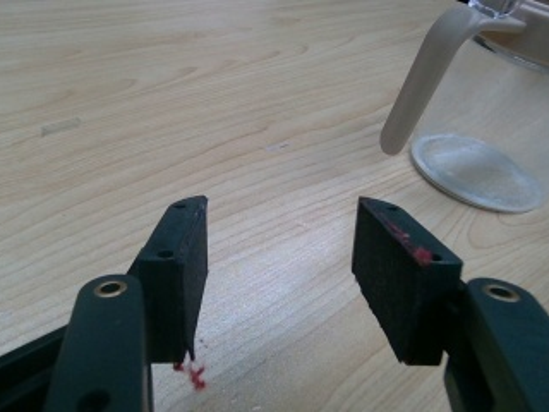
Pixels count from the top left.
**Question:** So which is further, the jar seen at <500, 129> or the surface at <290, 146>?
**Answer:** The surface at <290, 146>

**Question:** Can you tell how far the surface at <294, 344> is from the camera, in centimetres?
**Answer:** 13.5 cm

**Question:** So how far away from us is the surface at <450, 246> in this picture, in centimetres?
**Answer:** 18.4 cm

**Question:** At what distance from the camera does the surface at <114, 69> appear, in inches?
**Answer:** 10.4 in

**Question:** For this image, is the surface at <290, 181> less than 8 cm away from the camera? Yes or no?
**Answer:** No

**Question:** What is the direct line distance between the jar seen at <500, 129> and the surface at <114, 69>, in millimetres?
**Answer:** 247 mm

